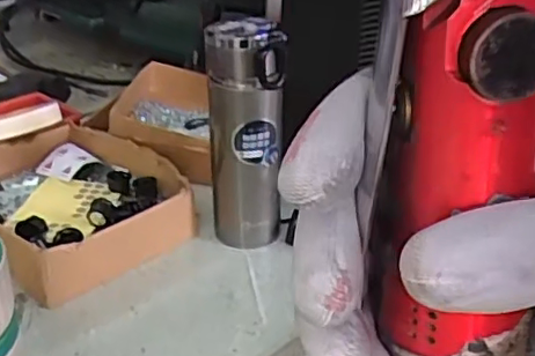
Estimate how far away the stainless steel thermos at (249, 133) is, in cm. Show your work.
Edge pixels: (245, 17), (245, 249)
Actual size across the view ≈ 20.8 cm
Size in pixels = 249 - 17 = 232 px
Focal length ≈ 680 px
Depth = focal length * actual size / size in pixels = 680 * 20.8 / 232 = 61.0 cm
